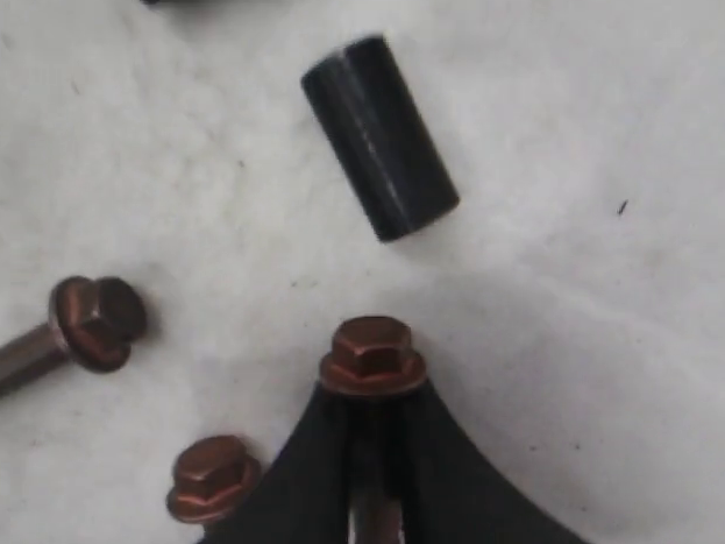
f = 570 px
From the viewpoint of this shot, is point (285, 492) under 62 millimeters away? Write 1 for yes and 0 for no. 0
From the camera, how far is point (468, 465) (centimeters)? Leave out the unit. 8.4
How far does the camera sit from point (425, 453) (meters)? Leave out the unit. 0.087
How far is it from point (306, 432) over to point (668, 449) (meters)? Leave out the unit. 0.098
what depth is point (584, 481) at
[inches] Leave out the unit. 5.7
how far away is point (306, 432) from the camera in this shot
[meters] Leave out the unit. 0.093
